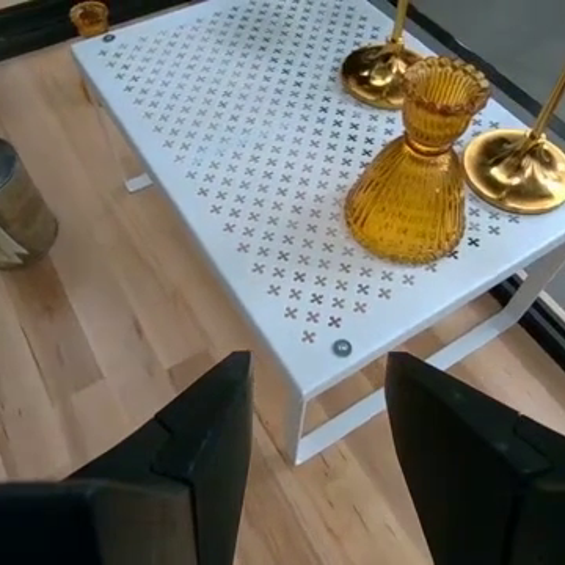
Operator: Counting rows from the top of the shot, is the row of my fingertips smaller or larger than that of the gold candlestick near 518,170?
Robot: larger
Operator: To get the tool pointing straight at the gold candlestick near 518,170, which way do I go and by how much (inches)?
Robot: 5 in right; 1 in up
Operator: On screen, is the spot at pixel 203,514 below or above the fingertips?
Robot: below
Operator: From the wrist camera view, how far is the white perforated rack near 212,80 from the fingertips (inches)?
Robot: 12 in
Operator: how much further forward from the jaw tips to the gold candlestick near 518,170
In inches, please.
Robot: 8 in
